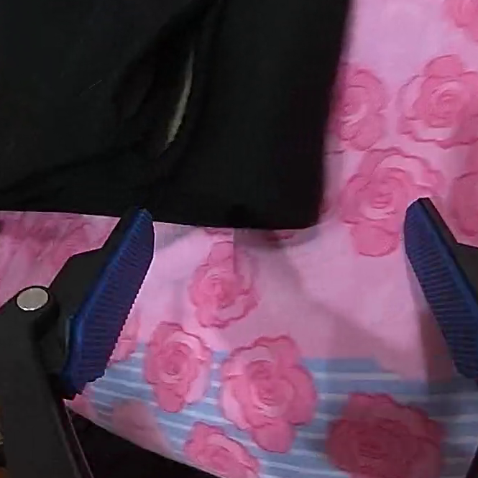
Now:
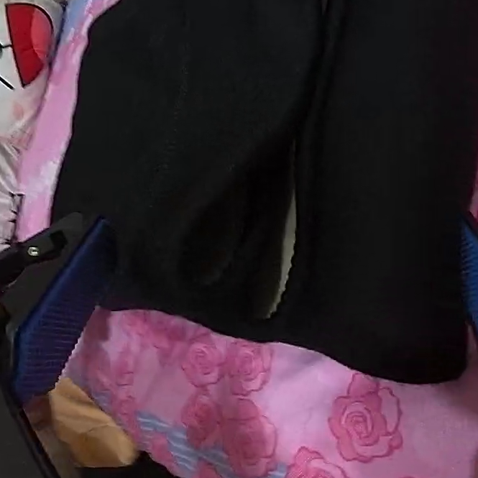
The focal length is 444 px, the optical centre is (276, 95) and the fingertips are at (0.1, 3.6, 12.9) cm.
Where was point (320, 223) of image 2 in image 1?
[209, 95]
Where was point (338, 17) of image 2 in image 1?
out of view
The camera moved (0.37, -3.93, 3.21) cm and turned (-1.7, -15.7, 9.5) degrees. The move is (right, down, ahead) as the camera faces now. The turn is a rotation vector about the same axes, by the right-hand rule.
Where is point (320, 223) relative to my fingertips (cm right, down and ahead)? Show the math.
Match in image 1: (209, 95)
Lens distortion: small
Without the rotation = (209, 95) rotated by (1.7, 15.7, -9.5) degrees = (331, 83)
Parallax in y = 83 - 223 = -140 px
Pixels from centre = 83 - 95 = -12 px
Depth = (focal length * move down - pixels from centre * move ahead) / parallax = (444 * (-3.93) - (-12) * 3.21) / (-140) = (-1744.92 - (-38.52)) / (-140) = -1706.4 / (-140) = 12.2 cm
Right of the camera: about 1.3 cm
Down from the camera: about 3.6 cm
Offset = (right, down, depth) - fingertips = (1.3, 3.6, 12.2) - (0.1, 3.6, 12.9) = (1.2, 0.0, -0.7) cm
Would closing now pinch that exact spot? yes
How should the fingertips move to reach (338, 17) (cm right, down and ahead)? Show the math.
Match in image 1: out of view, so can't triangulate
Estimated depth: about 12.7 cm
Right of the camera = (x - centre x) * depth / focal length = (338 - 276) * 12.7 / 444 = 1.8 cm
Down from the camera = (y - centre y) * depth / focal length = (17 - 95) * 12.7 / 444 = -2.2 cm
Offset = (right, down, depth) - fingertips = (1.8, -2.2, 12.7) - (0.1, 3.6, 12.9) = (1.7, -5.8, -0.2) cm
Would closing now pinch that exact spot? no
